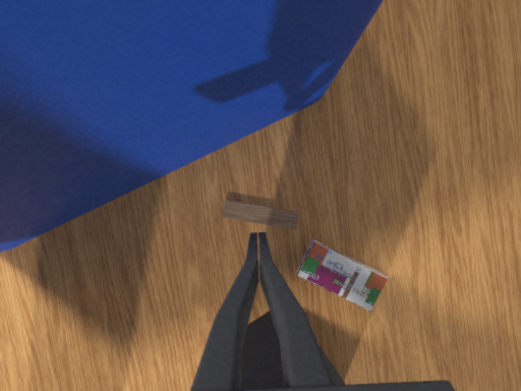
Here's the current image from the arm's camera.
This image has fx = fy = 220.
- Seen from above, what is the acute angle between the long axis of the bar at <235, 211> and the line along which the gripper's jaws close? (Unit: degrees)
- 11°
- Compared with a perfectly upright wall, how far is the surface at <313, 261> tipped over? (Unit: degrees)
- 89°
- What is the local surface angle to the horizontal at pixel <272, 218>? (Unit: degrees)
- 0°
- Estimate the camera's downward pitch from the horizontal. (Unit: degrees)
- 87°
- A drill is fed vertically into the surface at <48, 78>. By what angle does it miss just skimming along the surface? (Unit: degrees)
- 0°
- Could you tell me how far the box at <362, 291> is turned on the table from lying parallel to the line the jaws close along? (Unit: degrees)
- 28°
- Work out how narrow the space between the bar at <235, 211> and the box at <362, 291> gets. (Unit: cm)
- 1.6 centimetres
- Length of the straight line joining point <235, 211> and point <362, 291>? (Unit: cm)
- 12.1 centimetres
